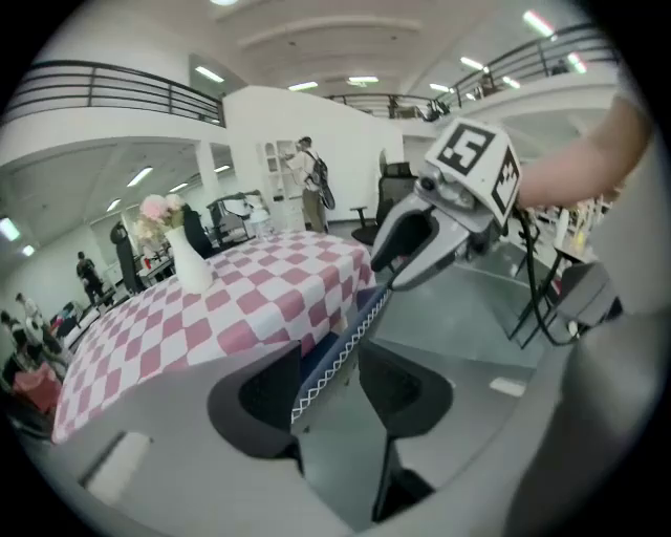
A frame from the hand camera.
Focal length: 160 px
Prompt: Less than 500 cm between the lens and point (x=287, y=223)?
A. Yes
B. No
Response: A. Yes

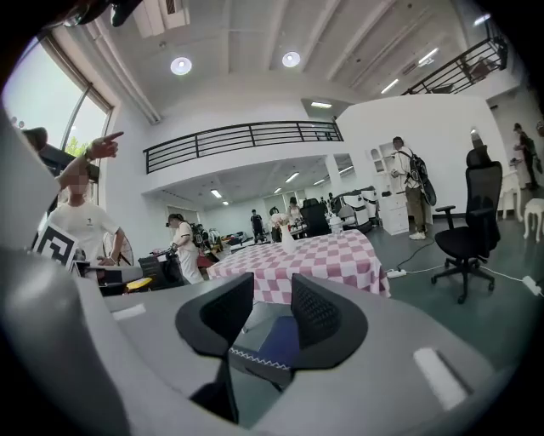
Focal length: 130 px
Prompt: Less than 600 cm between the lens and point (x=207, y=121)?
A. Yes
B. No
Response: A. Yes

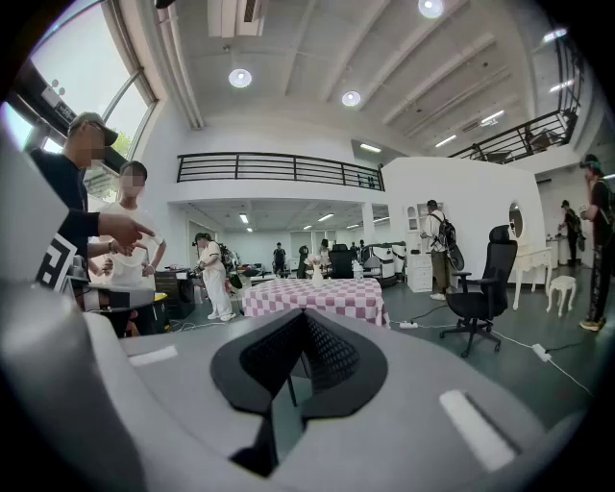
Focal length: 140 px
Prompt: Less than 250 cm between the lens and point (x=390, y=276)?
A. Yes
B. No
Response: B. No

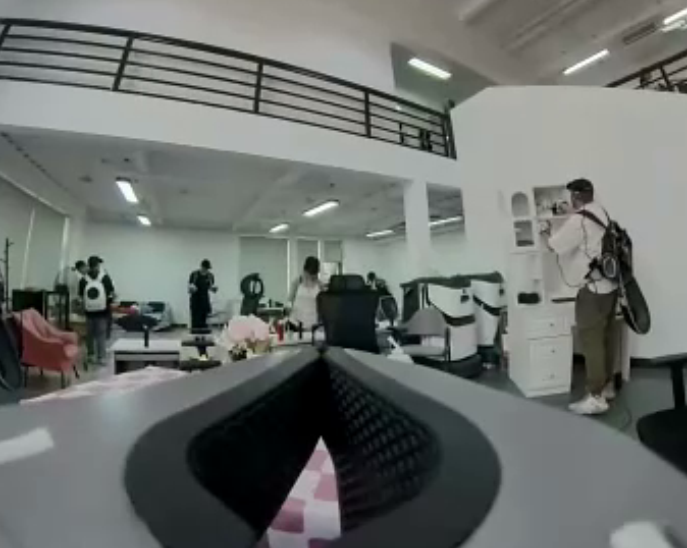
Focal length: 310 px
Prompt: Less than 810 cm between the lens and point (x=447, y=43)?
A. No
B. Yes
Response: B. Yes

